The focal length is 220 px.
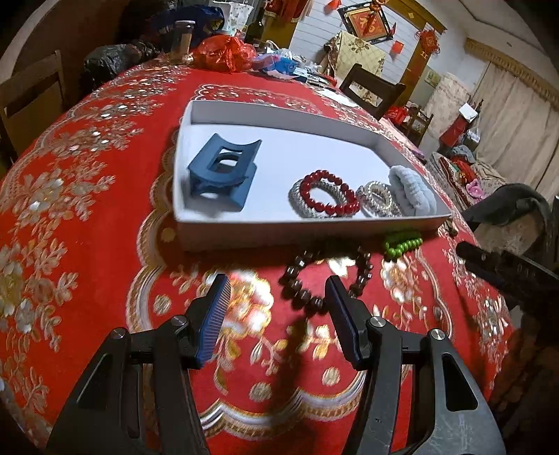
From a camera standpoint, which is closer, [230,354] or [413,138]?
[230,354]

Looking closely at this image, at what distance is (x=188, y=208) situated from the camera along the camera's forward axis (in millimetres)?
161

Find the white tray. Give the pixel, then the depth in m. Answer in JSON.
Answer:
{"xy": [223, 242], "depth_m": 0.138}

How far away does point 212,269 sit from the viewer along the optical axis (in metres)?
0.137

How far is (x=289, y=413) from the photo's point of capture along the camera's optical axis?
8.9 cm

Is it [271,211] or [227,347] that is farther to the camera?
[271,211]

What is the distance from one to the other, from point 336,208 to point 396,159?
23.9cm

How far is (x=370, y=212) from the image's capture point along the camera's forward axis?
218 millimetres

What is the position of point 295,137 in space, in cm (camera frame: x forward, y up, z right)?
(29.1, 13.3, 2.8)

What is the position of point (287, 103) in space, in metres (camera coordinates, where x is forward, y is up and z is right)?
(0.412, 0.275, 0.024)

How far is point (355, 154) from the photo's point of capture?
31.8 cm

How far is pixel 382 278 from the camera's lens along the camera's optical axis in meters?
0.171

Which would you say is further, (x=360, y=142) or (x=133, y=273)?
(x=360, y=142)

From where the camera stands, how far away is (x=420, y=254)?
210mm

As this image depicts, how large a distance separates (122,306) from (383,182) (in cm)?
33.5

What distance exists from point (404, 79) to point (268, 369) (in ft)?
12.371

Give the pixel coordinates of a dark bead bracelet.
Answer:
(325, 277)

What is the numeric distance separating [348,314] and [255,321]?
6.1 centimetres

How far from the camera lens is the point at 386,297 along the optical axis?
0.159 metres
